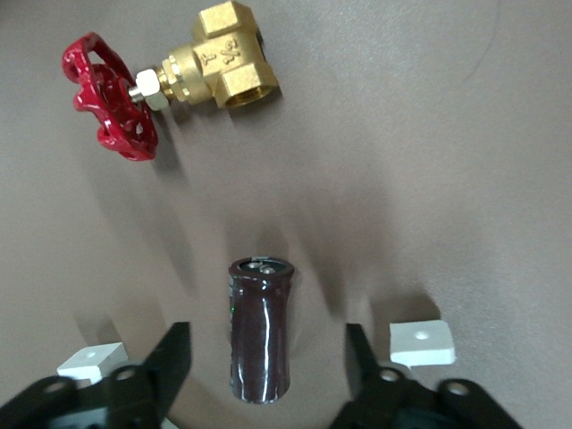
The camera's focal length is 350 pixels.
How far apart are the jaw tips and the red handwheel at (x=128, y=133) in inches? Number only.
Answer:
4.5
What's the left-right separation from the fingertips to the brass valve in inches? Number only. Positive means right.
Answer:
-0.6
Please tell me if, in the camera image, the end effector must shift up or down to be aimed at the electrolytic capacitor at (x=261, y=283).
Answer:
up
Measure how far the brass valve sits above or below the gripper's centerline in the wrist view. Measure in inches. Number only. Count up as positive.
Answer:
+4.9
